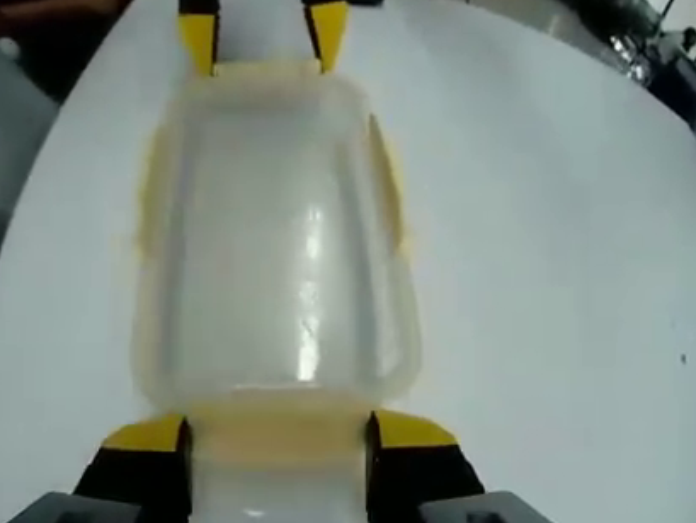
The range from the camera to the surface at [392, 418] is 10.2cm.
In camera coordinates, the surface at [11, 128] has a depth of 16.6cm.
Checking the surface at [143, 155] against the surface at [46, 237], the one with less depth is the surface at [46, 237].
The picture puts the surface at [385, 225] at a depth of 21.4cm.
